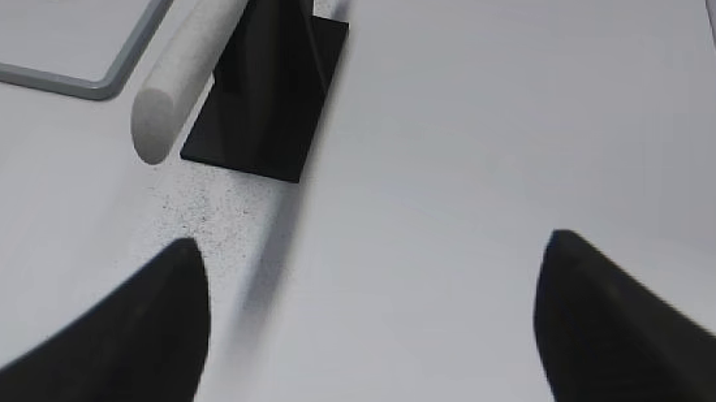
Only counting the approach direction, the stand near [271, 117] is forward of the fingertip plane by 302 millimeters.
From the hand's current position, the stand near [271, 117] is to the left.
